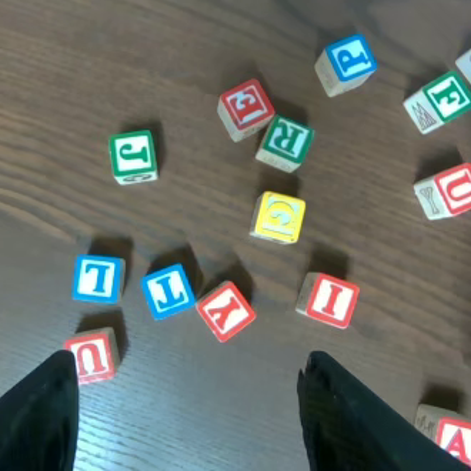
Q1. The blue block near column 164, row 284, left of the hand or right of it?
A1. The blue block near column 164, row 284 is positioned to the gripper's left.

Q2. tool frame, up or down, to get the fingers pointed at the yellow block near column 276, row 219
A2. In the gripper's frame, the vertical direction toward the yellow block near column 276, row 219 is down.

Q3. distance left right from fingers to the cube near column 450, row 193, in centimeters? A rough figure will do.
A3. Relative to the jaws, the side-to-side position of the cube near column 450, row 193 is 19 cm to the right.

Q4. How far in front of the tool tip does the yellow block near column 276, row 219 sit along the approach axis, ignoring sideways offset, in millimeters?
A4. Moving straight along its axis, the tool tip reaches the level of the yellow block near column 276, row 219 after 215 mm.

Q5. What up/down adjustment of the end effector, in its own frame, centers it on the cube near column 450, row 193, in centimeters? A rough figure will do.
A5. For the arm to point straight at the cube near column 450, row 193, its up/down shift in the gripper frame is 6 cm down.

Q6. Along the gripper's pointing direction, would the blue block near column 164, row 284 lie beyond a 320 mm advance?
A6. No

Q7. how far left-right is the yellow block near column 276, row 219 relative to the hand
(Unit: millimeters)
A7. Seen from the wrist camera, the yellow block near column 276, row 219 is offset from the fingertips by 62 mm to the right.

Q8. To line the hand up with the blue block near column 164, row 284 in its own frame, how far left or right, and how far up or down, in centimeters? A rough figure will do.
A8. The alignment correction needed for the blue block near column 164, row 284 in gripper coordinates is 1 cm to the left and 11 cm down.

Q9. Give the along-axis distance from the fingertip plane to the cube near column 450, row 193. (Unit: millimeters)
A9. The approach depth from the fingertips to the cube near column 450, row 193 is about 227 mm.

